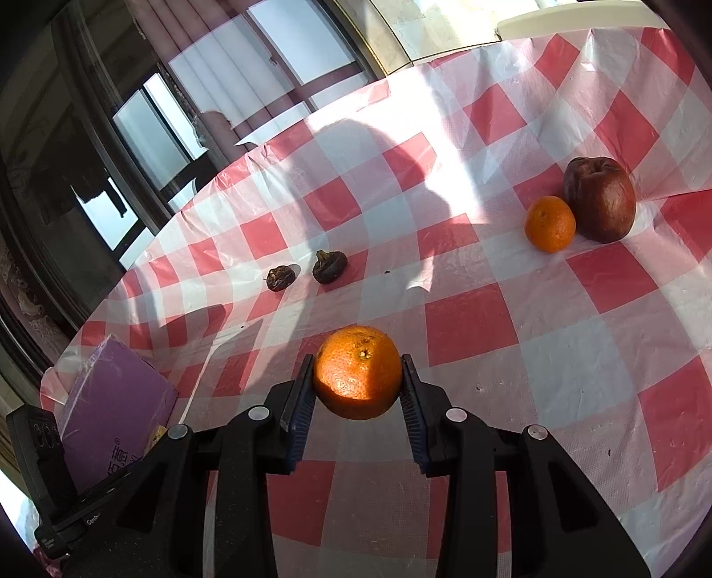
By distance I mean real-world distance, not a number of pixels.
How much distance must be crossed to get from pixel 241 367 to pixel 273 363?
49mm

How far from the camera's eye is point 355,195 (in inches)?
12.44

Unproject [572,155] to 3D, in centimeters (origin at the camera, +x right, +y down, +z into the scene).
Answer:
(19.9, -13.0, 17.1)

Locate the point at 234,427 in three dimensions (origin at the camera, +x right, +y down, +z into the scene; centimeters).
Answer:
(-3.6, 3.9, 6.8)

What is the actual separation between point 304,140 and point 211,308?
0.956ft

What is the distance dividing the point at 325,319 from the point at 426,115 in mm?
240

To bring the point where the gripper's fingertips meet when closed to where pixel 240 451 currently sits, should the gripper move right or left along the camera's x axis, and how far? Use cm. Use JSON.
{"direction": "left", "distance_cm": 3.2}

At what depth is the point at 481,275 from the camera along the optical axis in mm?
190

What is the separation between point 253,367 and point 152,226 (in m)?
0.406

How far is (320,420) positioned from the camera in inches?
6.57

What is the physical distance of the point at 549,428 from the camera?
0.095 metres

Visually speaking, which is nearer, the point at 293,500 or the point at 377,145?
the point at 293,500

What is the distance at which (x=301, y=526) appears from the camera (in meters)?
0.113

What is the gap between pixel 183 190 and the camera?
0.463 m

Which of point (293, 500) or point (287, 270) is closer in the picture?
point (293, 500)

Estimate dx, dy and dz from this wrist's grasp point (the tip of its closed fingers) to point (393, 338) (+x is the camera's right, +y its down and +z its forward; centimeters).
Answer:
(2.4, -0.7, 6.2)

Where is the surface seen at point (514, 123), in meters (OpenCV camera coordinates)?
(0.162, -0.178, 0.209)

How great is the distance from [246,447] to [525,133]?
1.060 ft

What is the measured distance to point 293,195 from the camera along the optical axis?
0.320 m

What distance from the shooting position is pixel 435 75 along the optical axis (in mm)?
217

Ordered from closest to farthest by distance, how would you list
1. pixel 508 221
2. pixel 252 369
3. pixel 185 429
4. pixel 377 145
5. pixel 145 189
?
pixel 185 429 < pixel 508 221 < pixel 252 369 < pixel 377 145 < pixel 145 189

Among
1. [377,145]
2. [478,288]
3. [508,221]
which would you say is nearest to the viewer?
[478,288]

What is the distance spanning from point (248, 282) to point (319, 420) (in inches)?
10.91

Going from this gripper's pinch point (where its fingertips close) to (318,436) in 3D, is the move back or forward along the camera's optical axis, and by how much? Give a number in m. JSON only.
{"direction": "forward", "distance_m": 0.029}

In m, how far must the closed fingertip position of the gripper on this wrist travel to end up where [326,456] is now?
0.066

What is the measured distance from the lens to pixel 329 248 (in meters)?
0.339

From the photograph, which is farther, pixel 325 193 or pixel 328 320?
pixel 325 193
